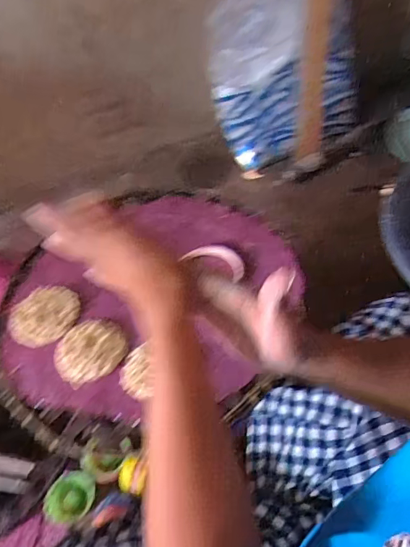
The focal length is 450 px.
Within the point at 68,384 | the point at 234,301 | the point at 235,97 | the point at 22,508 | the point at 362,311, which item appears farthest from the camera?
the point at 235,97

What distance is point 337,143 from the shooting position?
37.86 inches

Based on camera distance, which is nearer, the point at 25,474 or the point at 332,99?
the point at 25,474

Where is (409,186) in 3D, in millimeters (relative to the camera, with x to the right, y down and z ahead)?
(304, -129, 674)

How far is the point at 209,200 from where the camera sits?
65.8 cm

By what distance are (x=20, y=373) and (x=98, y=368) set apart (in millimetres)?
97

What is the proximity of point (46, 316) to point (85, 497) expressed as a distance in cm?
26.0

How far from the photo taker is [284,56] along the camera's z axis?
851 mm

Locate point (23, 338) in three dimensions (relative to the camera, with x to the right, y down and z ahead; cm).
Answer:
(-22.2, 8.0, 55.1)

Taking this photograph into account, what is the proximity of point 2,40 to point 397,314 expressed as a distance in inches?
37.16

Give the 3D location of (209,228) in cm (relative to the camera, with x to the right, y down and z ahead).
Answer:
(0.6, -6.0, 61.7)

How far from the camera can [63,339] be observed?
0.543 meters

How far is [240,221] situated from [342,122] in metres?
0.497

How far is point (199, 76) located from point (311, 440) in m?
0.821

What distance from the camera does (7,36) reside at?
0.954m

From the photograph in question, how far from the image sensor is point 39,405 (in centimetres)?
48.8

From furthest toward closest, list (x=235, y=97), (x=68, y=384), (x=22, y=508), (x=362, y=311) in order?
(x=235, y=97), (x=22, y=508), (x=362, y=311), (x=68, y=384)

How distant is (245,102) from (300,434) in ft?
2.183

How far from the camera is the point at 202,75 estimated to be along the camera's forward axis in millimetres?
1016

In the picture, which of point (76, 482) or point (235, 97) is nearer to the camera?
point (76, 482)

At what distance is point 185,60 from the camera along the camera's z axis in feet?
3.194

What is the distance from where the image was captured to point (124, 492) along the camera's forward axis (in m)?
0.581

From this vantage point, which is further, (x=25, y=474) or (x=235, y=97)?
(x=235, y=97)
